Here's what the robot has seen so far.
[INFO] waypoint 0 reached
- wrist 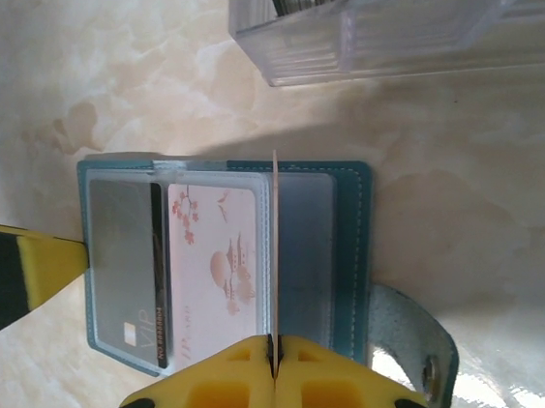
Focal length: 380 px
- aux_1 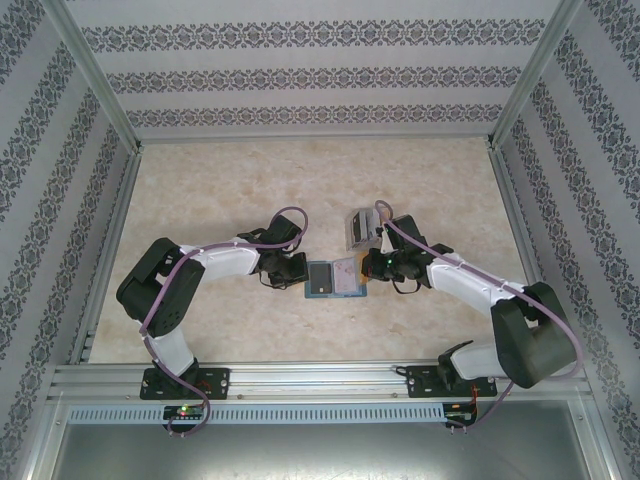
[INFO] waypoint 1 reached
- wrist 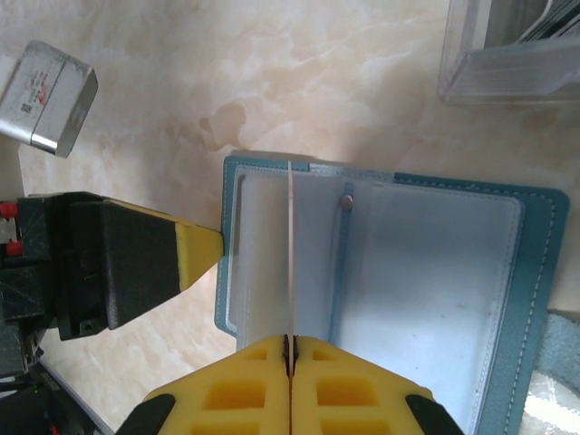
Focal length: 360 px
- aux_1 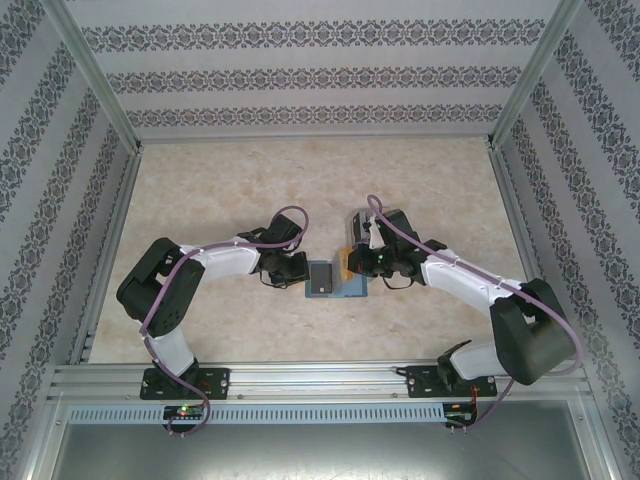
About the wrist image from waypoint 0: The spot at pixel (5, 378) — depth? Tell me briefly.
10.9 inches from the camera.
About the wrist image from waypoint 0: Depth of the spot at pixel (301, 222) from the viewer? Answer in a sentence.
That's 5.1 inches.
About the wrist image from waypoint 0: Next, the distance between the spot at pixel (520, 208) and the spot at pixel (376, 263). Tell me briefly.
1.8 inches or so.
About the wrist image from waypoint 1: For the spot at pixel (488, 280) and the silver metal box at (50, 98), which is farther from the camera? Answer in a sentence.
The silver metal box at (50, 98) is the farther one.
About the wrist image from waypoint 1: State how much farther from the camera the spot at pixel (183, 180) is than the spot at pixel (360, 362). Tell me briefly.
by 6.3 inches
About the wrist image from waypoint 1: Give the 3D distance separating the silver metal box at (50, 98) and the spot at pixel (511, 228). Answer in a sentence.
I'd say 7.2 inches.
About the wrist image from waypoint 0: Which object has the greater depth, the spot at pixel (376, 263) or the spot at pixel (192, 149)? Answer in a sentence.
It would be the spot at pixel (192, 149).
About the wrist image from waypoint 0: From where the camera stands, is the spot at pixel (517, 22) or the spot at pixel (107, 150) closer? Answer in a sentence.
The spot at pixel (517, 22) is nearer.
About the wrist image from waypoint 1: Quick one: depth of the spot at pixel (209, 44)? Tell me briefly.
Depth: 8.2 inches.
